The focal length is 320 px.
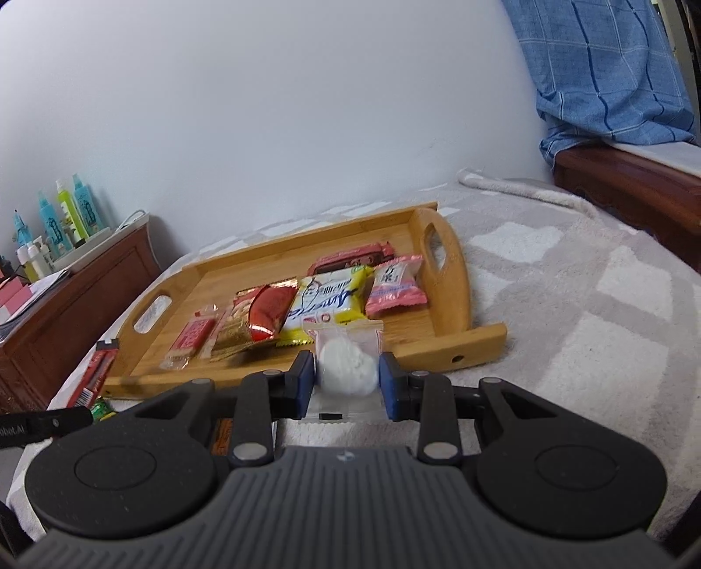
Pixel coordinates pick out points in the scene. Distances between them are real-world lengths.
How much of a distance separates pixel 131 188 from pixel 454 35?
2.805 feet

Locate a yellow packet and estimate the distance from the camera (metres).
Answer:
(327, 302), 0.261 metres

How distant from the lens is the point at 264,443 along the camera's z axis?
0.06 meters

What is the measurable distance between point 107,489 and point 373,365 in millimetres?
109

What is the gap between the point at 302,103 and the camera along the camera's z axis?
23.71 inches

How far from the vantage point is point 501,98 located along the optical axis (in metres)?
0.56

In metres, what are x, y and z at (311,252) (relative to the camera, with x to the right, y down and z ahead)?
(-0.043, -0.034, 0.407)

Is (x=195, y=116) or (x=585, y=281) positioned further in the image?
(x=195, y=116)

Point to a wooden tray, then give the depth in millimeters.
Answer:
(246, 272), 416 millimeters

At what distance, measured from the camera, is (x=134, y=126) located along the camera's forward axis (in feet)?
2.06

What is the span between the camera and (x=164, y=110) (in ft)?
2.00

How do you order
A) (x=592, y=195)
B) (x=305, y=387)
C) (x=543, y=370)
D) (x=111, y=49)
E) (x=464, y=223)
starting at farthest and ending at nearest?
(x=111, y=49), (x=592, y=195), (x=464, y=223), (x=543, y=370), (x=305, y=387)

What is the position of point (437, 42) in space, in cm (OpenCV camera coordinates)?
(18.4, -47.6, 51.2)

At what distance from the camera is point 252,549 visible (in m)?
0.03

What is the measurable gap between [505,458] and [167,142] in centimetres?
83.6

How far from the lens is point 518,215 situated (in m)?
0.38

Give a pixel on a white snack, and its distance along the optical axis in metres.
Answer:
(346, 372), 0.131 metres

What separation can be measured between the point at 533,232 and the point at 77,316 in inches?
28.92

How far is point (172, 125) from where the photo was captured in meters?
0.63

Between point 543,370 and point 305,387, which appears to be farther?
point 543,370
